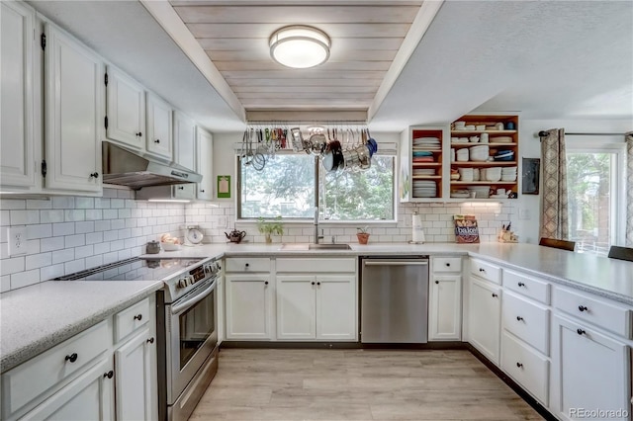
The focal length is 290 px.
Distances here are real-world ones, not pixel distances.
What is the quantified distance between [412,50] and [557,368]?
194 centimetres

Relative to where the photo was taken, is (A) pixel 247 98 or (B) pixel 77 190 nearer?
(B) pixel 77 190

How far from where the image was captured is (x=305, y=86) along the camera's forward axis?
7.58 feet

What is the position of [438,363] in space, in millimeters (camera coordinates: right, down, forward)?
(1030, 1289, 2449)

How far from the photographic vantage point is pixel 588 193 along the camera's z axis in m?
3.33

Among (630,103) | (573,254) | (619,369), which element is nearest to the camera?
(619,369)

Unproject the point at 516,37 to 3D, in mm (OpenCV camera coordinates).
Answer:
(995, -863, 1443)

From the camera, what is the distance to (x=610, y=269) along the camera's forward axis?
70.2 inches

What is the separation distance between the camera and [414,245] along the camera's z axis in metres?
3.01

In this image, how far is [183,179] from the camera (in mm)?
2057

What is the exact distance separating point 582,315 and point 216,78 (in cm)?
260

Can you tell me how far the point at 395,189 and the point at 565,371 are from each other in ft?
6.93

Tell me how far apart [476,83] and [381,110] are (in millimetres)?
730

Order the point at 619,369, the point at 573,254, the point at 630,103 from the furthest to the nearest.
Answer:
the point at 630,103, the point at 573,254, the point at 619,369

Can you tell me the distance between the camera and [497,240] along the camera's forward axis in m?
3.19

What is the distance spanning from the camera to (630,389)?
129 cm

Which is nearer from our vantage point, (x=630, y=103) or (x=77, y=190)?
(x=77, y=190)

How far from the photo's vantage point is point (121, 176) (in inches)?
66.7

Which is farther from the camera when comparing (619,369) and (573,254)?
(573,254)

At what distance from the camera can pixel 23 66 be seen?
1169mm

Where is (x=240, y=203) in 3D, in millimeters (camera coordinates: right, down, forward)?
(-869, -85, 3336)

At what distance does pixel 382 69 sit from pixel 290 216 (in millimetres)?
1822

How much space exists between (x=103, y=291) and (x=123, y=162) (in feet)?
2.25
